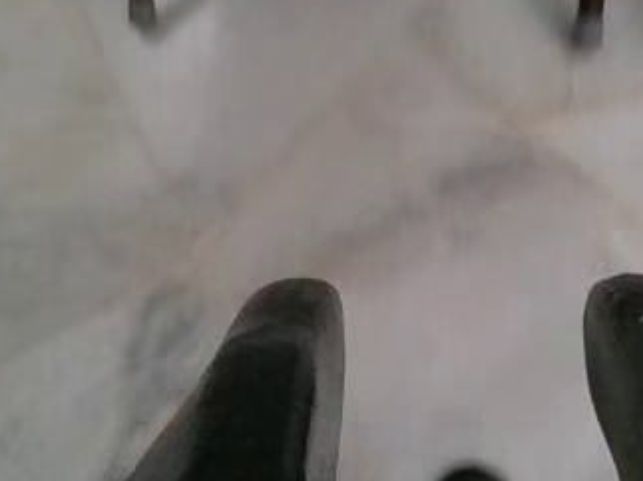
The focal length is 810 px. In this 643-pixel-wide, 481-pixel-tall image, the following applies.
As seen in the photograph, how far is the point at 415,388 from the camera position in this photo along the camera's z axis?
2.171 feet

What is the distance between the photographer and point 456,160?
2.292 ft

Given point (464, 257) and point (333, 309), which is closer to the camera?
point (333, 309)

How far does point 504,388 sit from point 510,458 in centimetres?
5.5

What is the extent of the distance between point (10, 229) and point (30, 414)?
17.7 centimetres

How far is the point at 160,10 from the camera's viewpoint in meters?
0.81

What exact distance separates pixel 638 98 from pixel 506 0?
0.15 meters

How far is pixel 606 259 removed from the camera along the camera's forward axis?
66.0 cm

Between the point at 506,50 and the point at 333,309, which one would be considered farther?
the point at 506,50

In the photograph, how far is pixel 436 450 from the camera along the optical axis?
0.65 meters

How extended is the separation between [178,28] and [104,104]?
10.3 centimetres

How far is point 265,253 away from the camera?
0.71 meters

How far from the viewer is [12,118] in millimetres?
810

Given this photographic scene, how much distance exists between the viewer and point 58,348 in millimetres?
732

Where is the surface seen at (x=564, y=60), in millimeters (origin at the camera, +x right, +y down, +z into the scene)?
(214, -158, 699)

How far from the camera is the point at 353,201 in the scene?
0.71 m

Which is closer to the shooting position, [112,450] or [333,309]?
[333,309]

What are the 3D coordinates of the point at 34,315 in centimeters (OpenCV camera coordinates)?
(-26.2, 6.9, 74.5)

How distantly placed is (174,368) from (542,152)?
0.37 meters

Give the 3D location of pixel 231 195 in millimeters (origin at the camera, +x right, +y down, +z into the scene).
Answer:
(-81, -40, 732)

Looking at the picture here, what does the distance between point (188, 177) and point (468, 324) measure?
288 mm
